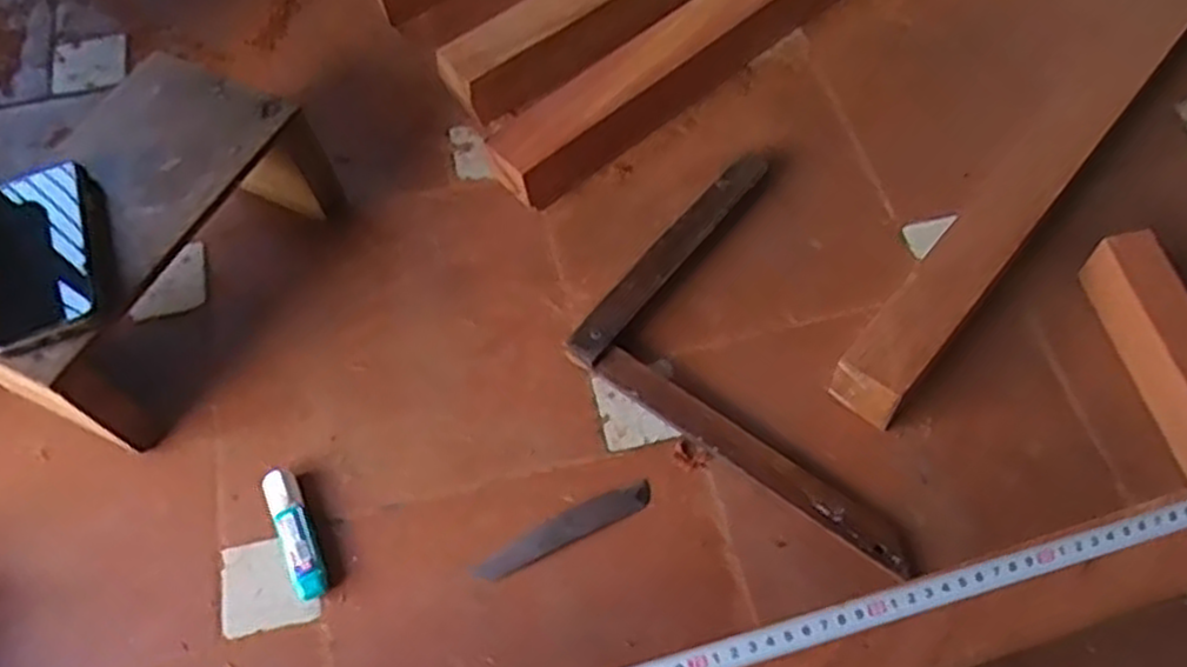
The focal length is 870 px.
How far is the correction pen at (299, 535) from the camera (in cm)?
66.7
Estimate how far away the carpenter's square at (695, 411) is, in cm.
71.0
